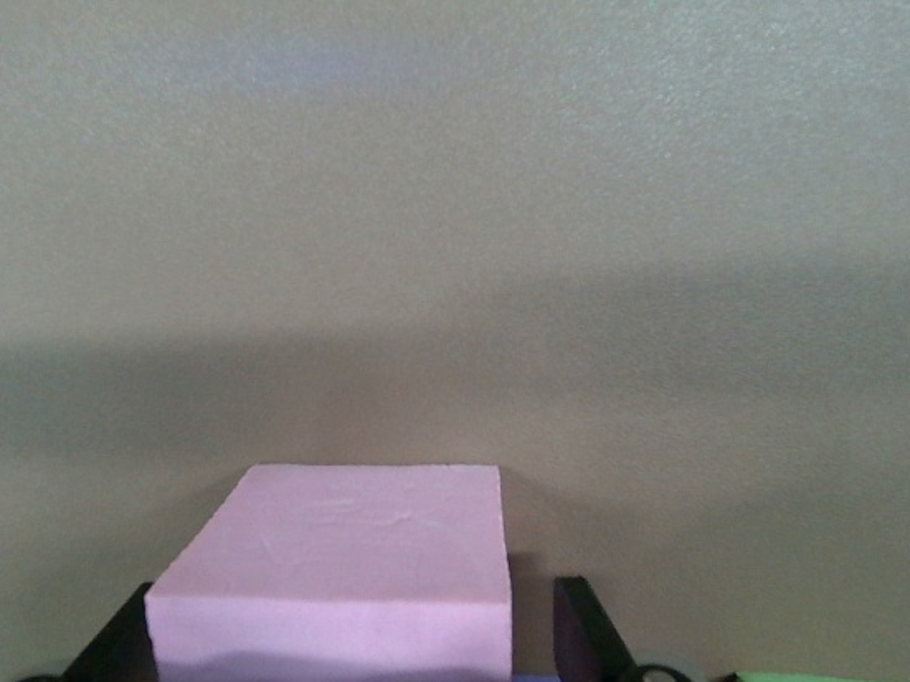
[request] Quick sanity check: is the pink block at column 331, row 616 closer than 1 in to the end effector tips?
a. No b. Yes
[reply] a.
